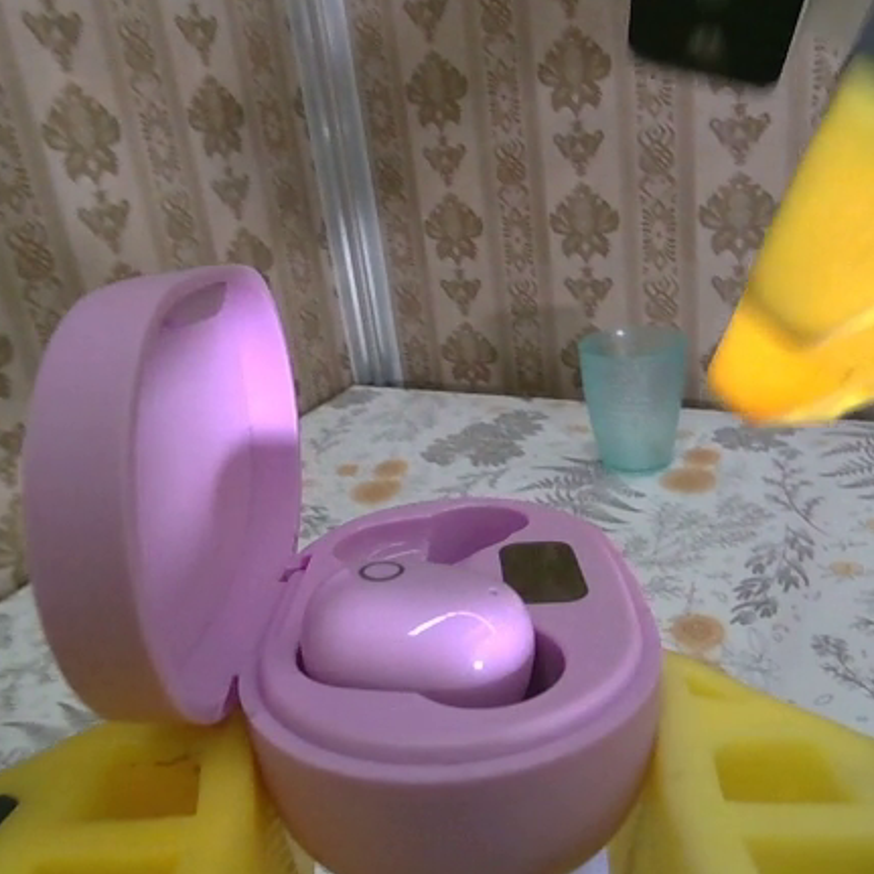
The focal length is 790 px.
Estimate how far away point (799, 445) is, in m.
0.611
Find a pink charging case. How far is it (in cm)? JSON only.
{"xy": [171, 574], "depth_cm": 7.7}
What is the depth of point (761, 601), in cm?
44.0
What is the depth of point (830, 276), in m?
0.124
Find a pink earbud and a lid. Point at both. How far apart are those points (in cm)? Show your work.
Pink earbud: pixel (443, 633), depth: about 6.6 cm
Lid: pixel (163, 447), depth: about 8.1 cm
Offset in the image plane: about 3.2 cm
Depth offset = 8.1 - 6.6 = 1.5 cm
Total distance = sqrt(offset in the image plane^2 + depth offset^2) = sqrt(3.2^2 + 1.5^2) = 3.5 cm
